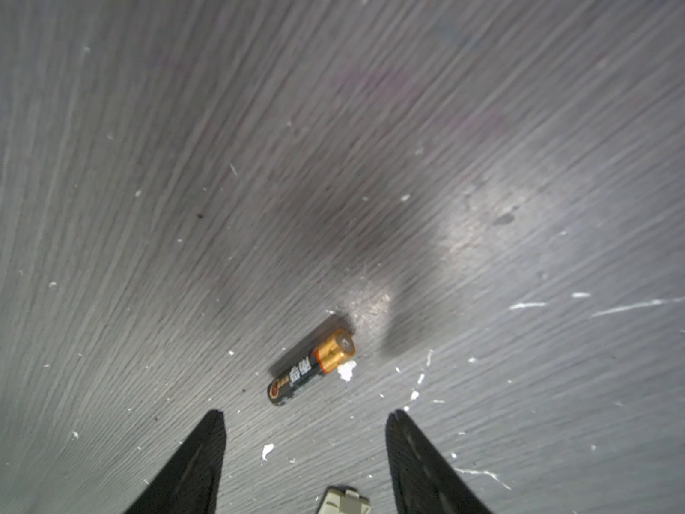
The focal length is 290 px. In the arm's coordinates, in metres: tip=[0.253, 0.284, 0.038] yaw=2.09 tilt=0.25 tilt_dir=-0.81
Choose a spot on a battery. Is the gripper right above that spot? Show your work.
Battery: pixel (332, 352)
Spot straight below the gripper: (315, 378)
Gap right in the picture ≈ 0.006 m
Gap up in the picture ≈ 0.013 m
Picture right, in the arm's axes = (cos(yaw), sin(yaw)) = (cos(2.09), sin(2.09)) = (-0.496, 0.868)
Picture up, in the arm's axes = (-sin(yaw), cos(yaw)) = (-0.868, -0.496)
Move = gap right × picture right + gap up × picture up = 0.006 × (-0.496, 0.868) + 0.013 × (-0.868, -0.496) = (-0.014, -0.001) m
New position = tip + move = (0.253, 0.284) + (-0.014, -0.001) = (0.239, 0.283) m
Length of the move = √((-0.014)² + (-0.001)²) = 0.014 m
Lined up (within 0.02 m)? 0.014 < 0.02, so yes
